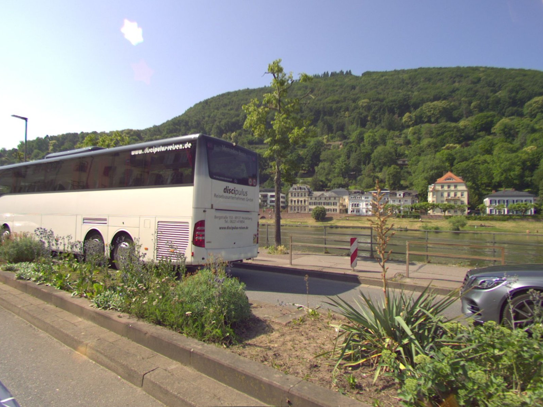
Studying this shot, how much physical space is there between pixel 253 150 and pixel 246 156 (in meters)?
0.22

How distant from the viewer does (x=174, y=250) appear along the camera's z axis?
7580mm

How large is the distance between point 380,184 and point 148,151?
22.1ft

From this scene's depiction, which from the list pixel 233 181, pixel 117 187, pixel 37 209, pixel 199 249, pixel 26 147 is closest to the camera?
pixel 199 249

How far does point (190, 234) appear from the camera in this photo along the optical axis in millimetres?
7402

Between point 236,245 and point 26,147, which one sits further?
point 26,147

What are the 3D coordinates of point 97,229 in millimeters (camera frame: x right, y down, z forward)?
(-4909, 705, 9234)

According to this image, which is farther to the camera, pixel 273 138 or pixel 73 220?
pixel 273 138

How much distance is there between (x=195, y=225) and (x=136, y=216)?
2.02m

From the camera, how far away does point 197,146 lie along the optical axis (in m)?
7.60

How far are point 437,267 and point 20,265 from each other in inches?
454

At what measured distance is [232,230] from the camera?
790 cm

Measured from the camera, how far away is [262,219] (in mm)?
9050

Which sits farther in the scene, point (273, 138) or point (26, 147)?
point (26, 147)

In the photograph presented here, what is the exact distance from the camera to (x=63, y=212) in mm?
10196

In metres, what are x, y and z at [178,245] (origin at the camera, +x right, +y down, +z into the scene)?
(-2.12, 0.92, 7.55)

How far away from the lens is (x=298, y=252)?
1403 centimetres

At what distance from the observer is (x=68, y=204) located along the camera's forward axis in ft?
33.2

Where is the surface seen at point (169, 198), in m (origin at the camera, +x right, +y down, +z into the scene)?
(-2.40, -0.12, 7.80)

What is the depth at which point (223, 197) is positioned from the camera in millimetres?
7611

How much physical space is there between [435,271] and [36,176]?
584 inches

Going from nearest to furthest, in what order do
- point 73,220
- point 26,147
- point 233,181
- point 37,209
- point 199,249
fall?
point 199,249, point 233,181, point 73,220, point 37,209, point 26,147

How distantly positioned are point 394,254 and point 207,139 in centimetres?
776
